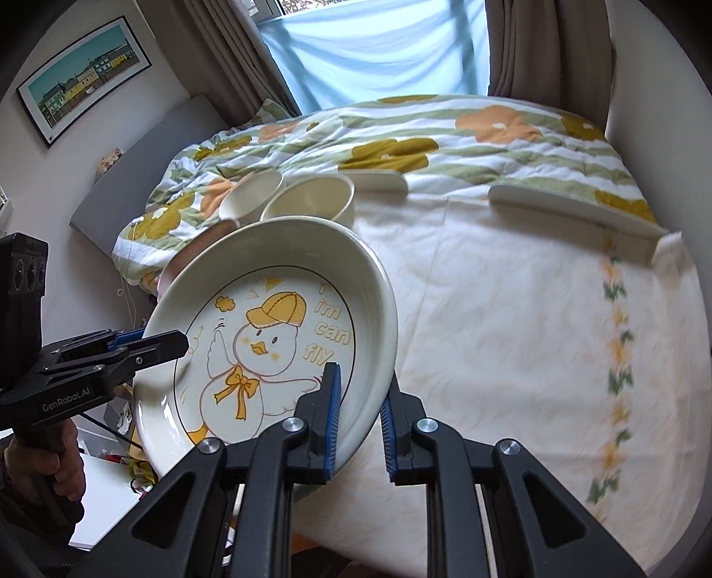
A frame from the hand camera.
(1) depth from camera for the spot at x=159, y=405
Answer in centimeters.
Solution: 13.2
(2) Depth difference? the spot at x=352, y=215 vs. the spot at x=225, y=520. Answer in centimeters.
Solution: 22.8
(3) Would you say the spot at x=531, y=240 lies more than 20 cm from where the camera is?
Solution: Yes.
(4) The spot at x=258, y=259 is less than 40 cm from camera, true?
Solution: Yes.
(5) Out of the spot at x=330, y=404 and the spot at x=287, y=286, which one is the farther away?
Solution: spot at x=287, y=286
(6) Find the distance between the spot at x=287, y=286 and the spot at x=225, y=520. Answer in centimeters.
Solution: 13.3
